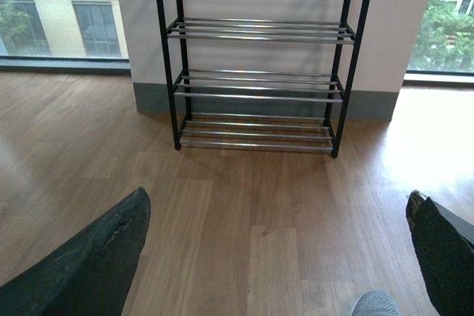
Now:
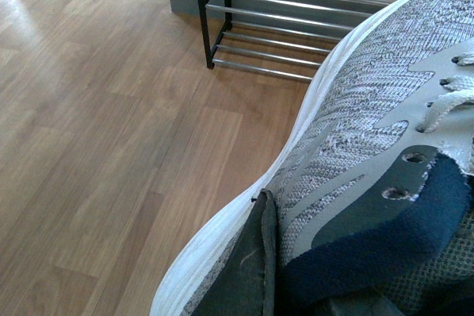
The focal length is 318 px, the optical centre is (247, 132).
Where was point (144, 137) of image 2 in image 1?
hidden
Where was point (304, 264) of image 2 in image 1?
on the gripper
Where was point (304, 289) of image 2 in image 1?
on the gripper
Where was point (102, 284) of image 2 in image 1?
out of view
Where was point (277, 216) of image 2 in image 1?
on the gripper
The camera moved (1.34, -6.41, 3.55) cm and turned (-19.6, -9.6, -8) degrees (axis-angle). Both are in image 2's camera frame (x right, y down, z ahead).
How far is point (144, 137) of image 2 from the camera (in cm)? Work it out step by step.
In image 1: hidden, so can't triangulate
Estimated depth ≈ 72.6 cm
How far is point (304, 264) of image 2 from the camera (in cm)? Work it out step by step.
In image 1: it moves with the camera, so can't triangulate
Estimated depth ≈ 6.4 cm
